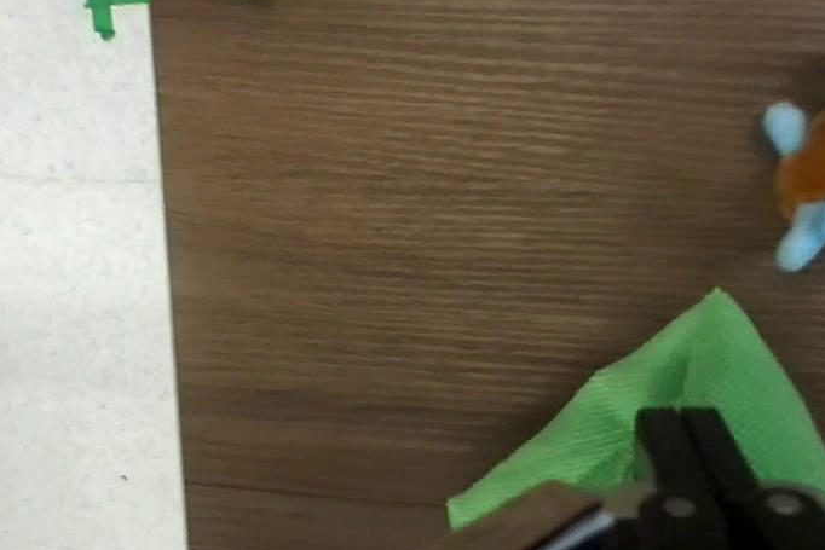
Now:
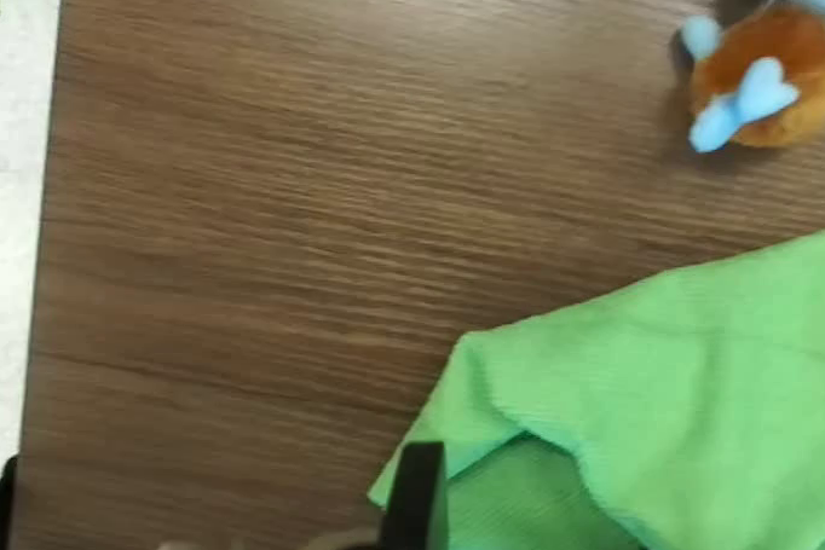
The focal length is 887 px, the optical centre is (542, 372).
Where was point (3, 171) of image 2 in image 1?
[142, 182]
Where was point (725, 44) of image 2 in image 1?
[811, 141]
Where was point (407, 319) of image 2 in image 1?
[515, 427]
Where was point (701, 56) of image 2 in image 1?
[786, 152]
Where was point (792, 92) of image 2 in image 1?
out of view
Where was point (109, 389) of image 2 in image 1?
[257, 509]
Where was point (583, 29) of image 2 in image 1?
[658, 128]
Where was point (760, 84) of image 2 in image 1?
out of view
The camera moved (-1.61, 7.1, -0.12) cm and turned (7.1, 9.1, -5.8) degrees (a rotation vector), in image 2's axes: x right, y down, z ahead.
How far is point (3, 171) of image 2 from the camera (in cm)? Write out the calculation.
Same point in image 1: (142, 182)
Lens distortion: small
Without the rotation = (142, 182) rotated by (-7.1, -9.1, 5.8) degrees = (-12, 234)
Shift in y = 234 - 171 = 63 px
Pixels from centre = 234 - 372 = -138 px
Depth = (focal length × move down - pixels from centre × move ahead) / shift = (887 × 7.1 - (-138) × (-0.12)) / 63 = (6297.7 - 16.56) / 63 = 6281.14 / 63 = 99.7 cm
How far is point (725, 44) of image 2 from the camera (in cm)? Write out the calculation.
Same point in image 1: (811, 141)
Lens distortion: small
Without the rotation = (811, 141) rotated by (-7.1, -9.1, 5.8) degrees = (674, 281)
Shift in y = 281 - 44 = 237 px
Pixels from centre = 281 - 372 = -91 px
Depth = (focal length × move down - pixels from centre × move ahead) / shift = (887 × 7.1 - (-91) × (-0.12)) / 237 = (6297.7 - 10.92) / 237 = 6286.78 / 237 = 26.5 cm
